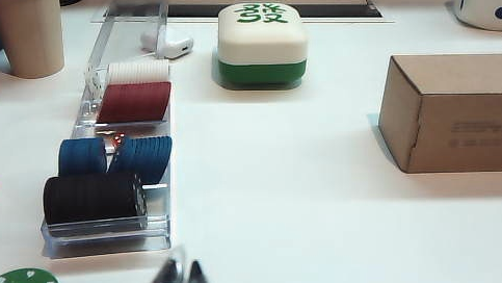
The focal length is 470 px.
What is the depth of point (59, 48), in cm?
49.1
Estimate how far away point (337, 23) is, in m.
0.61
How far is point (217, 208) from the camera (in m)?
0.32
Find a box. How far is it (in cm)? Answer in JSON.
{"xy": [457, 112], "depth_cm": 32.8}
